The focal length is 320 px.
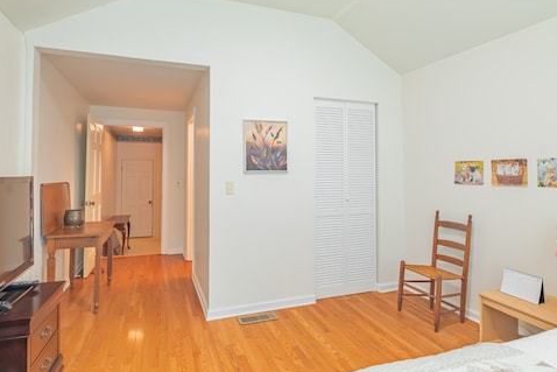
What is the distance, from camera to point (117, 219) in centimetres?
497

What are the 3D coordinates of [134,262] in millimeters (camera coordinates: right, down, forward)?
(-2071, 1092, 4645)

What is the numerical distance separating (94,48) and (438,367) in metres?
2.95

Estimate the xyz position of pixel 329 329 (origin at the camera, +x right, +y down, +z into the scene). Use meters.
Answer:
(0.41, 1.16, 2.67)

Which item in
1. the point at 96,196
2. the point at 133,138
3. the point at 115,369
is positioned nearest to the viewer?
the point at 115,369

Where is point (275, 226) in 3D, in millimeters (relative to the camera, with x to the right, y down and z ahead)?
(-28, 372, 3007)

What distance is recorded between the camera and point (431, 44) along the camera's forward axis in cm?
287

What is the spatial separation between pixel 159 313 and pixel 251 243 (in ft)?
3.43

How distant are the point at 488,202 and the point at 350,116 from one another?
1.48 meters

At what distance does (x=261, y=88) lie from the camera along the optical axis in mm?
2920

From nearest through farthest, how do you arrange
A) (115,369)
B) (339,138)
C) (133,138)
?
(115,369), (339,138), (133,138)

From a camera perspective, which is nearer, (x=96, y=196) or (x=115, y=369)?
(x=115, y=369)

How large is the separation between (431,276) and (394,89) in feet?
6.53

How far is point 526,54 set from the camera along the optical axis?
7.65 ft

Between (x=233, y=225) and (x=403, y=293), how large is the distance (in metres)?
1.88

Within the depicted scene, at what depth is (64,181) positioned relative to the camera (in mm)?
3491

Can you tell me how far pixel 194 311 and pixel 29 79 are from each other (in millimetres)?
2334

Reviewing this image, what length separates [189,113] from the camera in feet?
14.1

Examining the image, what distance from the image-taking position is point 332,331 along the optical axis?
104 inches

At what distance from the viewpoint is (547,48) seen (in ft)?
7.25

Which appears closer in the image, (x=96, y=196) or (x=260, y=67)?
(x=260, y=67)

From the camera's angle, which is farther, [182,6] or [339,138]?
[339,138]

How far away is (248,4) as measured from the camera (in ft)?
9.38
